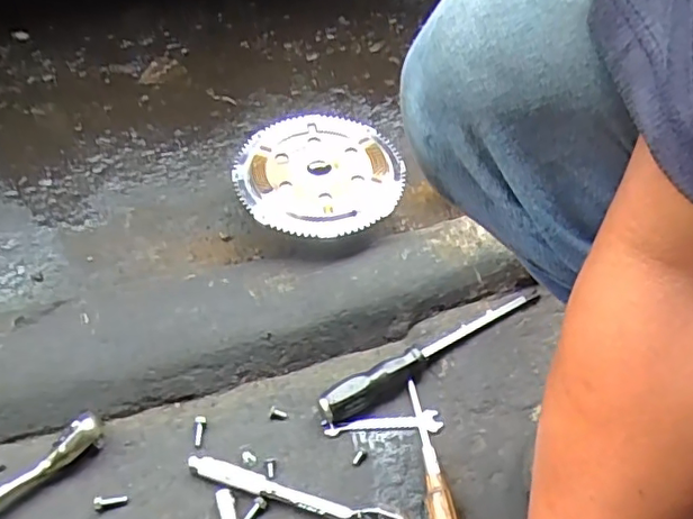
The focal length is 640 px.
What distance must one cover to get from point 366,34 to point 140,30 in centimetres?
34.3

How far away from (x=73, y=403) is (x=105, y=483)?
8.0 centimetres

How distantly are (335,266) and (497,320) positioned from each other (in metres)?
0.177

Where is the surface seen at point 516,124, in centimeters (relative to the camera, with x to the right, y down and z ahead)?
(7.3, -5.8, 27.7)

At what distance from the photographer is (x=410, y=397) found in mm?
629

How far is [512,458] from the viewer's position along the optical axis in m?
0.594

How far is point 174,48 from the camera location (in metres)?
0.957

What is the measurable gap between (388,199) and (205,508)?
34.5 cm

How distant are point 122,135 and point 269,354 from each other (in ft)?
1.291

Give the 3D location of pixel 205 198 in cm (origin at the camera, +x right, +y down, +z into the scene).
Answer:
(-16.9, -7.4, 77.2)

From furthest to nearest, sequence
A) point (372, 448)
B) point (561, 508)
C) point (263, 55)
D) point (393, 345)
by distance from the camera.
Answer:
point (263, 55)
point (393, 345)
point (372, 448)
point (561, 508)

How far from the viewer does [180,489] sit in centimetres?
56.5

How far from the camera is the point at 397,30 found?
102.3 cm

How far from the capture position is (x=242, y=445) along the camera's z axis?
1.927ft

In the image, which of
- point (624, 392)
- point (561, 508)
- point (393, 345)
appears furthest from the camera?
point (393, 345)

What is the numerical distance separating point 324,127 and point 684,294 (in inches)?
21.96

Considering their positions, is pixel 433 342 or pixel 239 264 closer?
pixel 433 342

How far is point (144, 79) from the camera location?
0.923m

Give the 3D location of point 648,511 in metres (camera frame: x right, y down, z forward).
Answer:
(0.132, 0.110, 0.281)

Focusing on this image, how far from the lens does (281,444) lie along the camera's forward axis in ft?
1.945

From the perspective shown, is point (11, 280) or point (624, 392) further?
point (11, 280)

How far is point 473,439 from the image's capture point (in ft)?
1.986
